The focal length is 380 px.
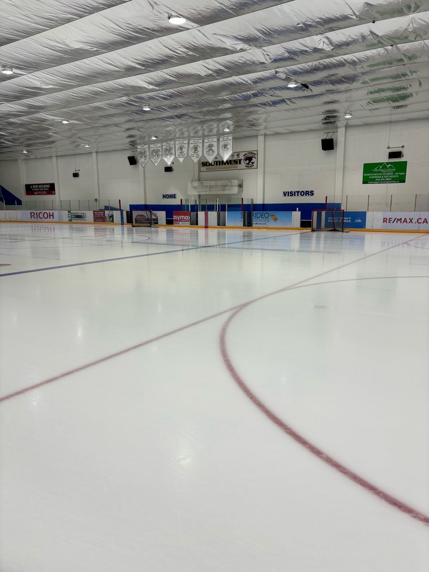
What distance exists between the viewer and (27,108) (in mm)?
15672

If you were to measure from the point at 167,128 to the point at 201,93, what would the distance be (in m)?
6.11

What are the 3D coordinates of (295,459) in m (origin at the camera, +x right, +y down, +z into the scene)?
(0.30, 0.63, 1.40)

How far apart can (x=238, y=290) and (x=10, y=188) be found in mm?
34351

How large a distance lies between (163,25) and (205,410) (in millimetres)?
9114

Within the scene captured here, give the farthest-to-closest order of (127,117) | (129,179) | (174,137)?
(129,179), (174,137), (127,117)

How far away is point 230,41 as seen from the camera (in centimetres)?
914

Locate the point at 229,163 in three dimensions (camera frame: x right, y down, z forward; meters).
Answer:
(0.89, -7.10, 22.23)

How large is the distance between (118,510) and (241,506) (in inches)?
14.6

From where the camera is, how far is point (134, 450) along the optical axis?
1.45 metres

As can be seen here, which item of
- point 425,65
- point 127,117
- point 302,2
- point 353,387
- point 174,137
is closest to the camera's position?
point 353,387

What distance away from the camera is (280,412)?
68.4 inches

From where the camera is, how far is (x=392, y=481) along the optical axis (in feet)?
4.20

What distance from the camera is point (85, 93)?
13492mm

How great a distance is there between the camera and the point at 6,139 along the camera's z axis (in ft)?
74.3

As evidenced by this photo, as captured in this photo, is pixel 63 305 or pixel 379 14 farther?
pixel 379 14

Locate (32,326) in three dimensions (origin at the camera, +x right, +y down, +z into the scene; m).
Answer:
(-1.42, 0.31, 3.00)

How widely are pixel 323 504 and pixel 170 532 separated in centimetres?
47

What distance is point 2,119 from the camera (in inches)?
693

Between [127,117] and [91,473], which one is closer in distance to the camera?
[91,473]

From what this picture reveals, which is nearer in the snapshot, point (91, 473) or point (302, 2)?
point (91, 473)

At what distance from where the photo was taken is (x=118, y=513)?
45.1 inches

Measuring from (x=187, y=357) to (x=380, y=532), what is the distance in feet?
4.85
